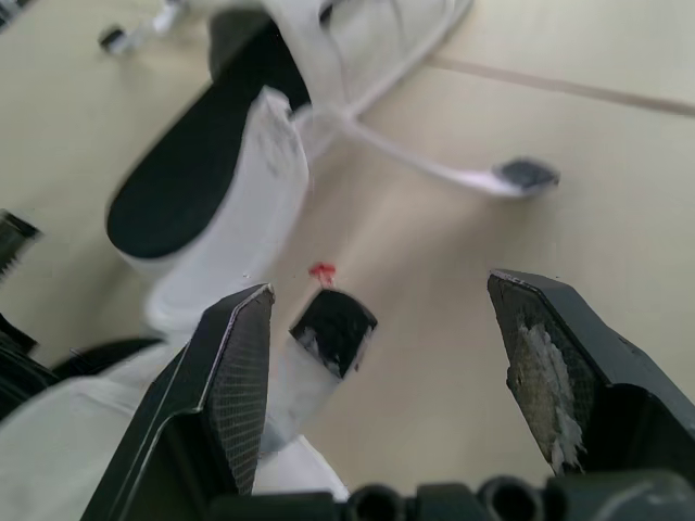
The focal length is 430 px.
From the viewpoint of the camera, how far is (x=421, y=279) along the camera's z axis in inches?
5.68

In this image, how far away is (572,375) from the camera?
0.213ft

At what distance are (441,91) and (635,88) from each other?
0.078m

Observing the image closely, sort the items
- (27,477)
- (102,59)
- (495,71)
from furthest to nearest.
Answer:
(102,59), (495,71), (27,477)

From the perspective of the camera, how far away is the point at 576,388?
65mm

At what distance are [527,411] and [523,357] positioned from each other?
10 millimetres

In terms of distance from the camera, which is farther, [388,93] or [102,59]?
[102,59]

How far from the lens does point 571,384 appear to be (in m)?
0.065

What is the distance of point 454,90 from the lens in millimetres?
194

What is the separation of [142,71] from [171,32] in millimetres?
50

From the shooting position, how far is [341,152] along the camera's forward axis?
7.38 inches

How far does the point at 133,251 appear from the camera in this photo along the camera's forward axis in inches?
6.26

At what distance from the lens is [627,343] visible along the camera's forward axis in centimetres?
6.7

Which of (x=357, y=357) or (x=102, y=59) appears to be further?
(x=102, y=59)

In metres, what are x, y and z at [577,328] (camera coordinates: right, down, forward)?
(0.036, 0.010, 0.067)

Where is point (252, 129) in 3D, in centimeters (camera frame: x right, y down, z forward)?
(-3.3, -4.5, 14.2)

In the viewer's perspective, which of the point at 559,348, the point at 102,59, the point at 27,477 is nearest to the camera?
the point at 559,348

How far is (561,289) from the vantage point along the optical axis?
0.078 meters

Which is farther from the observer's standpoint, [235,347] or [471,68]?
[471,68]

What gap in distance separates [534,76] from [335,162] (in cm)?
9.7

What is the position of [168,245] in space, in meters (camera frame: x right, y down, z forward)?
(-0.067, -0.006, 0.156)

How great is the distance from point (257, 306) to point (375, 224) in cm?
8.3

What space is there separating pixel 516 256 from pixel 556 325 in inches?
2.94
